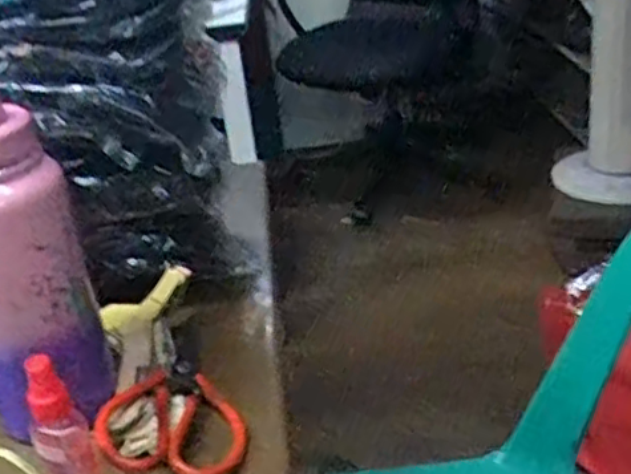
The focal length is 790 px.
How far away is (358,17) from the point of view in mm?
2752

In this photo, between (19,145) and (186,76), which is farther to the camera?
(186,76)

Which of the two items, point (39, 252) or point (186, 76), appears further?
point (186, 76)

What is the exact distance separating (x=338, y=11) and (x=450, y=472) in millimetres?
2209

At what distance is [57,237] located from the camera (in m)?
0.53

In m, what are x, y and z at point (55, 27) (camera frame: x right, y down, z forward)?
(-0.199, -0.161, 0.600)

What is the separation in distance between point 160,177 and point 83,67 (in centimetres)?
11.2

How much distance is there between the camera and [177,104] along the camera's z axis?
25.52 inches

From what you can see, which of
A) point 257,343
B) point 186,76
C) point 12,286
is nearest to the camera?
point 12,286

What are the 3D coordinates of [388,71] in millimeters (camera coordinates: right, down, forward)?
(264, -603, 2877)

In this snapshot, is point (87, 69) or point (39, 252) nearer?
point (39, 252)

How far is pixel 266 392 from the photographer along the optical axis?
0.64 m

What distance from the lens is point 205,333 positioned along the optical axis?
0.69m

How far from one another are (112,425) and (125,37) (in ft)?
0.98

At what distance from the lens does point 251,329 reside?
76.8 cm

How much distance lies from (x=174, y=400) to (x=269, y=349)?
0.613 feet

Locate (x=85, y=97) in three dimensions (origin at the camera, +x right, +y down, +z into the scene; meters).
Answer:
(-0.168, -0.102, 0.574)

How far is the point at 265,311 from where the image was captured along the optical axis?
786 mm

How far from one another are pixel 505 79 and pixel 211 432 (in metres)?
2.10

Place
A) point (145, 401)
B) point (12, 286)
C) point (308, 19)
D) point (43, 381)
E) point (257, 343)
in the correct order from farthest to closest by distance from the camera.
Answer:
1. point (308, 19)
2. point (257, 343)
3. point (145, 401)
4. point (12, 286)
5. point (43, 381)

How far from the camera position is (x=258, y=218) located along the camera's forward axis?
0.85 meters

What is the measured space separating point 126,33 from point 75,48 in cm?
4.2

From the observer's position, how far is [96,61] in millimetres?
625
